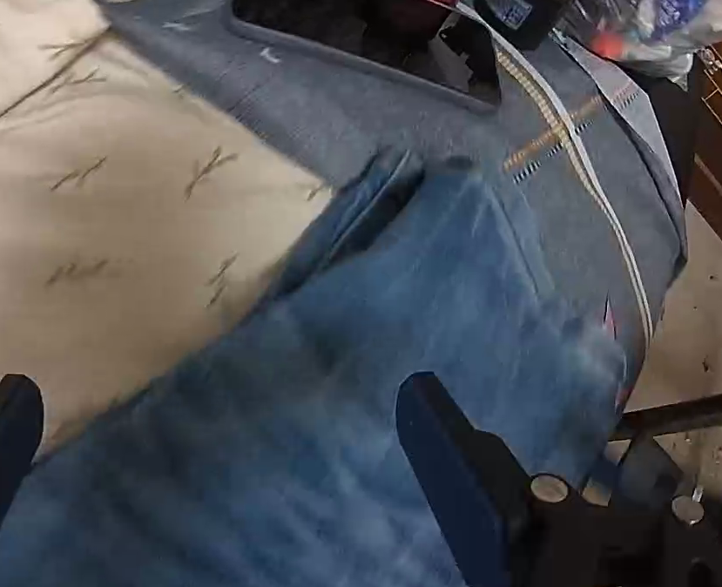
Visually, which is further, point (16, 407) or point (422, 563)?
point (422, 563)

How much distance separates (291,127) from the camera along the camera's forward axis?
239 millimetres

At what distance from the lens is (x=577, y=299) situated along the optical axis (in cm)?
31.4

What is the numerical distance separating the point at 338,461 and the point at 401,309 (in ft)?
0.203

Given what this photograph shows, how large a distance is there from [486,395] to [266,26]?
210 mm

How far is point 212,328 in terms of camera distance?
0.653ft

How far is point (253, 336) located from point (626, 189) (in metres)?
0.313

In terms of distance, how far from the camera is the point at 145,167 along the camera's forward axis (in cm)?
20.6

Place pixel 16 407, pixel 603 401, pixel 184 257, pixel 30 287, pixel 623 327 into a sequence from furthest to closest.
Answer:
pixel 623 327 > pixel 603 401 > pixel 184 257 > pixel 30 287 > pixel 16 407

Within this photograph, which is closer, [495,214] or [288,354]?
[288,354]

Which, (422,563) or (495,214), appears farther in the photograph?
(495,214)

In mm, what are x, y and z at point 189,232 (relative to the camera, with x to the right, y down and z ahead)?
(-69, -24, 206)

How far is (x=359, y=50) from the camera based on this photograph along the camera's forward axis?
273mm

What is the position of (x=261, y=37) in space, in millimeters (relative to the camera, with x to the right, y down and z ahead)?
(-46, -131, 250)

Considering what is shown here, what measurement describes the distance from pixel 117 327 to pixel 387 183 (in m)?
0.132

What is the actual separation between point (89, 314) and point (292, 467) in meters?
0.093

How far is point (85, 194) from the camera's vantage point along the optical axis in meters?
0.192

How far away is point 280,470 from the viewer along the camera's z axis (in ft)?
0.593

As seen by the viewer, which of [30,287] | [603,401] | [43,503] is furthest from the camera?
[603,401]

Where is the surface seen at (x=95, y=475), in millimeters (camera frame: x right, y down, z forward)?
(-84, 63, 155)

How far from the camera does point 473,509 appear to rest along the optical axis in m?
0.085

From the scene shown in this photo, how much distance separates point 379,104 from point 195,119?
0.322 feet

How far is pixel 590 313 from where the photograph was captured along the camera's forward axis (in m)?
0.318
